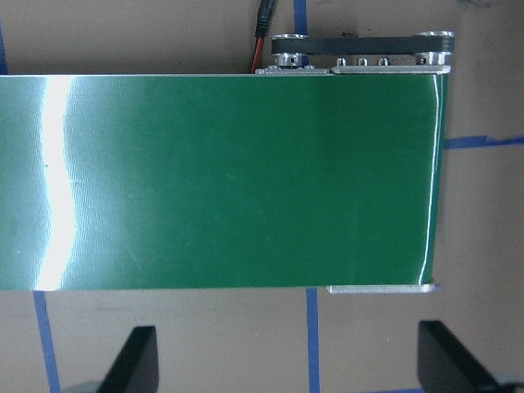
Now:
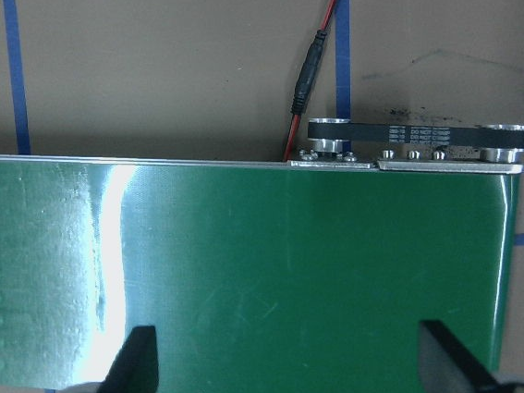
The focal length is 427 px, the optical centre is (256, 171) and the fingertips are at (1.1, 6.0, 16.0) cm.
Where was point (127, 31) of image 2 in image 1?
out of view
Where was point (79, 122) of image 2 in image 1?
[54, 49]
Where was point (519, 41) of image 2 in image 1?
out of view
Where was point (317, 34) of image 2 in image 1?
out of view
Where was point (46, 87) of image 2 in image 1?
[21, 17]
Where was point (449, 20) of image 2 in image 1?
out of view
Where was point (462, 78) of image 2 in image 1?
[401, 2]
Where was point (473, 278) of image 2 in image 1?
[413, 164]
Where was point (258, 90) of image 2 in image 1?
[224, 16]
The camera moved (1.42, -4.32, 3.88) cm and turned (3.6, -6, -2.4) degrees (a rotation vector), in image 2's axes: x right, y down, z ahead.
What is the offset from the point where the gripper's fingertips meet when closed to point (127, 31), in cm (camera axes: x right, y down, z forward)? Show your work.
In image 1: out of view, so can't triangulate
Depth ≈ 31.1 cm
Right of the camera = (x - centre x) × depth / focal length = (127 - 256) × 31.1 / 427 = -9.4 cm
Down from the camera = (y - centre y) × depth / focal length = (31 - 171) × 31.1 / 427 = -10.2 cm
From the fingertips = (right, down, depth) - fingertips = (-9.4, -10.2, 31.1) - (1.1, 6.0, 16.0) = (-10.5, -16.2, 15.1) cm
Between the fingers? no
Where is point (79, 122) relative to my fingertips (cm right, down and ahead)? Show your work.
In image 1: (54, 49)
Lens distortion: small
With the camera's turn undone = (54, 49) rotated by (-3.6, 6, 2.4) degrees = (113, 75)
Parallax in y = 75 - 122 = -47 px
Pixels from centre = 75 - 171 = -96 px
Depth = (focal length × move down - pixels from centre × move ahead) / parallax = (427 × (-4.32) - (-96) × 3.88) / (-47) = (-1844.64 - (-372.48)) / (-47) = -1472.16 / (-47) = 31.3 cm
Right of the camera = (x - centre x) × depth / focal length = (79 - 256) × 31.3 / 427 = -13.0 cm
Down from the camera = (y - centre y) × depth / focal length = (122 - 171) × 31.3 / 427 = -3.6 cm
From the fingertips = (right, down, depth) - fingertips = (-13.0, -3.6, 31.3) - (1.1, 6.0, 16.0) = (-14.1, -9.6, 15.3) cm
Between the fingers? no
